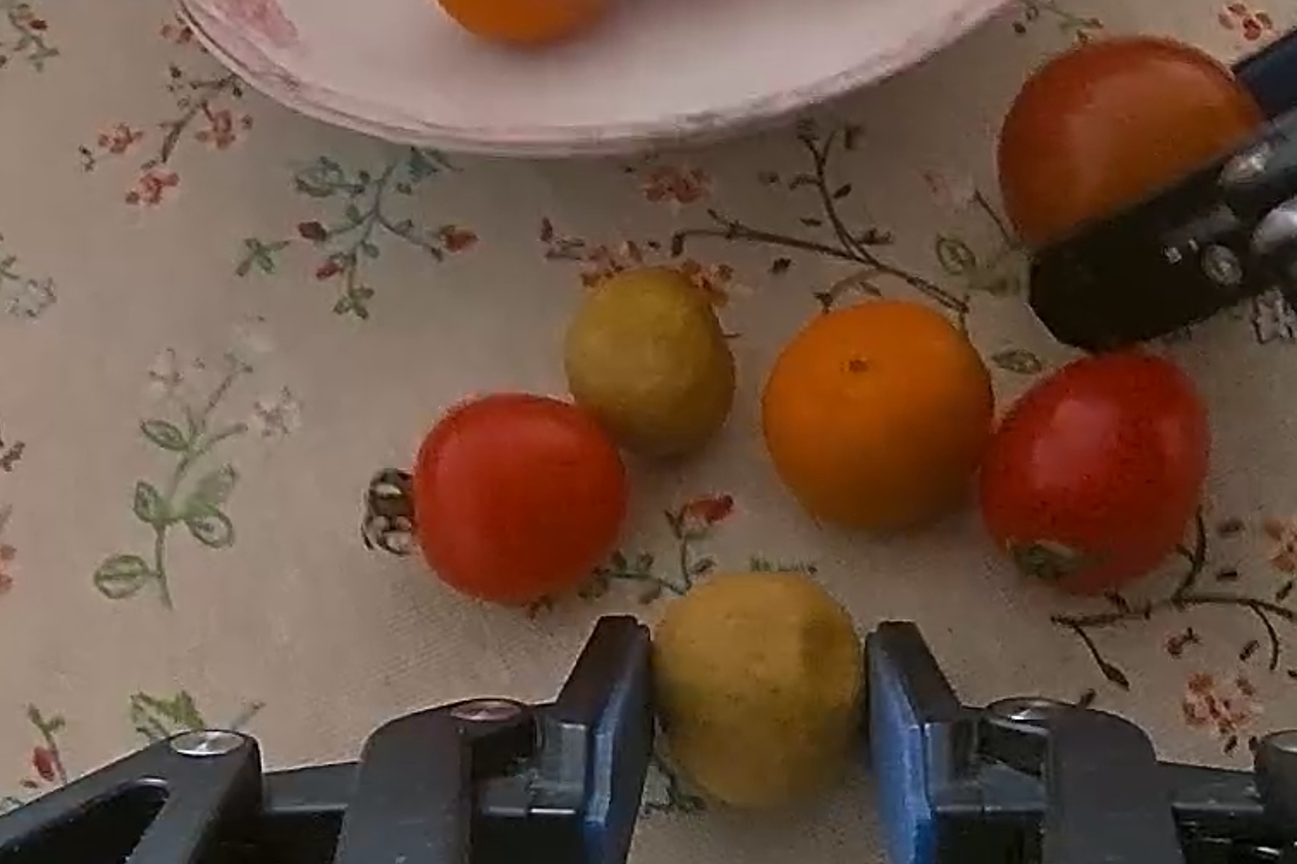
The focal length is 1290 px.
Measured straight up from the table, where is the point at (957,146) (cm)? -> It's 0.0 cm up.
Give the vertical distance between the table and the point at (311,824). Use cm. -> It's 7.0 cm up.
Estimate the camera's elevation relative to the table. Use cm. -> The camera is at 16.9 cm.
